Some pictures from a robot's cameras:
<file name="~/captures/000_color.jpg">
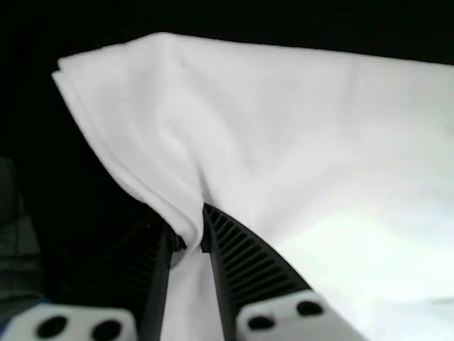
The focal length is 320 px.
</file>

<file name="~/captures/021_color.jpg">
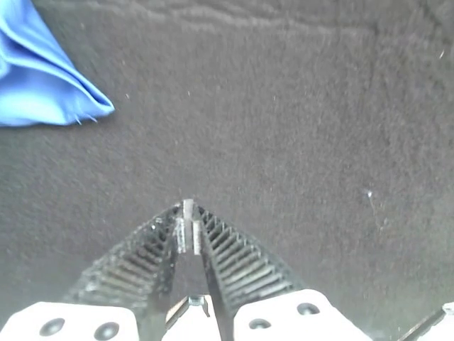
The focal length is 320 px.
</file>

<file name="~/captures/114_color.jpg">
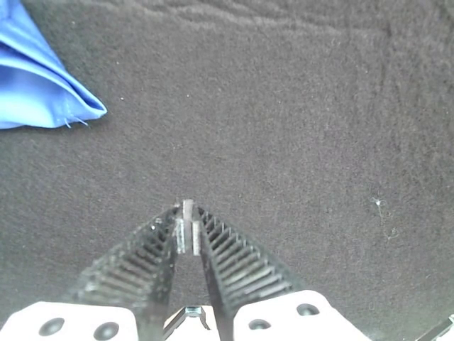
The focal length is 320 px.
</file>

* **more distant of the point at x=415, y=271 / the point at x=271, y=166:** The point at x=415, y=271
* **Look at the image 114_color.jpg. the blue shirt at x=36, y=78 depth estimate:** 16.8 centimetres
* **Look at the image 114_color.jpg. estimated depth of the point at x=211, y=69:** 18.7 centimetres
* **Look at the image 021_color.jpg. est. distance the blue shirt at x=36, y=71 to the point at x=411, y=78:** 22.5 centimetres
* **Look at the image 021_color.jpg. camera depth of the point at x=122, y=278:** 8.8 centimetres
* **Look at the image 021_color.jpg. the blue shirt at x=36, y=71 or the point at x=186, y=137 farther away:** The point at x=186, y=137
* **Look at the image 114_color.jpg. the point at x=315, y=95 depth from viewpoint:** 19.5 centimetres
